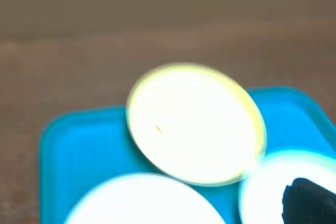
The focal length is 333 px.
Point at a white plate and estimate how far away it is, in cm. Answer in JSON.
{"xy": [148, 217], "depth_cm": 38.1}
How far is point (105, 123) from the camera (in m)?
0.476
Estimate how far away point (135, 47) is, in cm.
60.6
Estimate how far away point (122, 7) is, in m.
0.623
